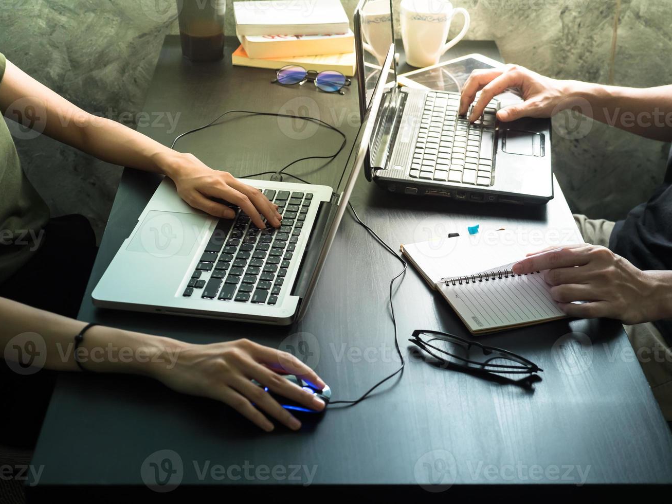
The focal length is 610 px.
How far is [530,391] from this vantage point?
73 cm

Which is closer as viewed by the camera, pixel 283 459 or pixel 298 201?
pixel 283 459

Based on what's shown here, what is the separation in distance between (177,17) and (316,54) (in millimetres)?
414

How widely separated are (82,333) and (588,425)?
605mm

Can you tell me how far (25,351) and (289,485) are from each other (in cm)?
38

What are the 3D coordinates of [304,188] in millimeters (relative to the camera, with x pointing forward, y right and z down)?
(1019, -53, -106)

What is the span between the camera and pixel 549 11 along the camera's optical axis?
156cm

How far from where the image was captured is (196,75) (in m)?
1.41

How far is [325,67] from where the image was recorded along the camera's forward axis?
4.61 feet

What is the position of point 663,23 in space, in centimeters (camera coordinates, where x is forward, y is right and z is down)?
(155, 83, -58)

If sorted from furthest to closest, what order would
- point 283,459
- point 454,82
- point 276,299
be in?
point 454,82
point 276,299
point 283,459

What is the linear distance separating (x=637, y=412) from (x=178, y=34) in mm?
1381

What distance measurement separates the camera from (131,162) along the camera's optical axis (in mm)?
1078

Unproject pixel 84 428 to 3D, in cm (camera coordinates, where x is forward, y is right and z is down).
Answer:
(67, -28, 19)

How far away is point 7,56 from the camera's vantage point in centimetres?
155

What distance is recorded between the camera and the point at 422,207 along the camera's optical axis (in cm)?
104

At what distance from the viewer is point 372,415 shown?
2.29 feet

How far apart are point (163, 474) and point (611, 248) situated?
0.99 metres

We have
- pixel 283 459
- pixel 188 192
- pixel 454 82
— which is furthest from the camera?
pixel 454 82

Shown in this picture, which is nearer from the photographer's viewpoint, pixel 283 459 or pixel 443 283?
pixel 283 459

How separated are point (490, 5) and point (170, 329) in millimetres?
1219

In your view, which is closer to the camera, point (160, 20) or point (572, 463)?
point (572, 463)

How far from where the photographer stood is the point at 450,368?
29.7 inches
